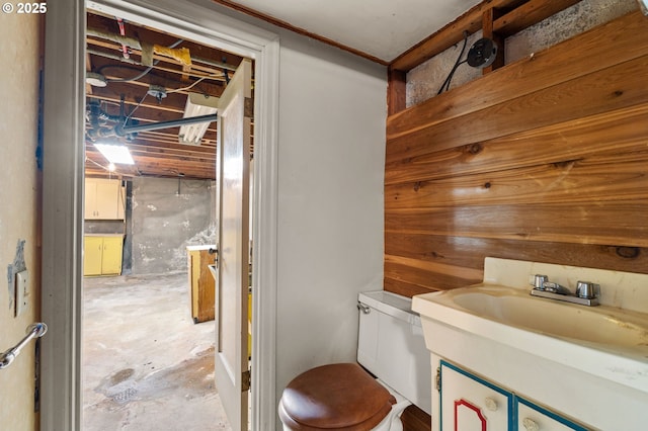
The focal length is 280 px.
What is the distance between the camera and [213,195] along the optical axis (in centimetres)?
696

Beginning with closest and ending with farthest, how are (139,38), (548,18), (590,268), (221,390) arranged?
(590,268), (548,18), (139,38), (221,390)

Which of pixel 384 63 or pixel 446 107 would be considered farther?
pixel 384 63

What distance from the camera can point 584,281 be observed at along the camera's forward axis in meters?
0.91

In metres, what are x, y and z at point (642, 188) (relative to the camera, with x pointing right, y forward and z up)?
(0.92, 0.81, 0.08)

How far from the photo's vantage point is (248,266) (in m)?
1.46

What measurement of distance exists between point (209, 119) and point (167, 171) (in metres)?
4.51

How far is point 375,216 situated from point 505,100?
83cm

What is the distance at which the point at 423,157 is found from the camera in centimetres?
145

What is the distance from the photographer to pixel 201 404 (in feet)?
6.22

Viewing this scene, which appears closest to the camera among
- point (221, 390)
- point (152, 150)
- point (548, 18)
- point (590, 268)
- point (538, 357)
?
point (538, 357)

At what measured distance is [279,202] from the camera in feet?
4.51

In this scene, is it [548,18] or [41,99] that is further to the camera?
[548,18]

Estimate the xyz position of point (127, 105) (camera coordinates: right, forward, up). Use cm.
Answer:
(-174, 248, 97)

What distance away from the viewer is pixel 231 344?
1670mm

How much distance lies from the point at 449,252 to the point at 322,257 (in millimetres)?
622

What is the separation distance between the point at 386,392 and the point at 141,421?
1.60 meters

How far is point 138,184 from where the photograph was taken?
6.39 meters

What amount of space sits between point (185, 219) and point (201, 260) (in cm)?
410

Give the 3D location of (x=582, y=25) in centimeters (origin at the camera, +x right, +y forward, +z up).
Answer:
(93, 101, 68)

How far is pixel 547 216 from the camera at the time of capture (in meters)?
1.01

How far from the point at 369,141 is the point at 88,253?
22.6 feet

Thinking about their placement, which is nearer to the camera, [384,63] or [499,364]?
[499,364]
